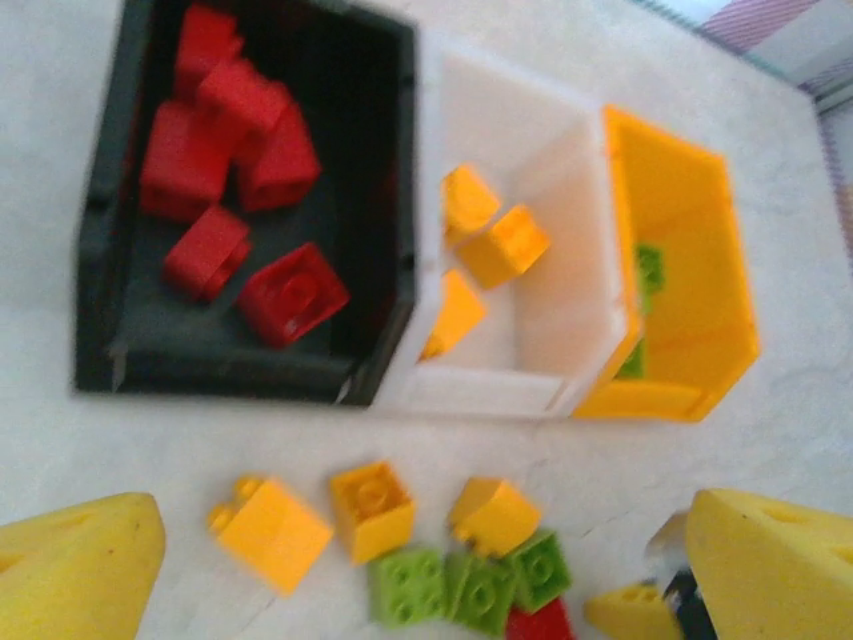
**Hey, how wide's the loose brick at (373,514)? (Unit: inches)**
1.4 inches, roughly.

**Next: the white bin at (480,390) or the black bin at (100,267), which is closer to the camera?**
Should be the black bin.

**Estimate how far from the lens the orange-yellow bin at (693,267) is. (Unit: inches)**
About 14.3 inches.

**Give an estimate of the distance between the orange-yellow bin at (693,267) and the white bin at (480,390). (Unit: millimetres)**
The distance is about 202 millimetres.

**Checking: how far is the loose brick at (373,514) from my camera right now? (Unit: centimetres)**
The camera is 24.3 centimetres from the loose brick at (373,514).

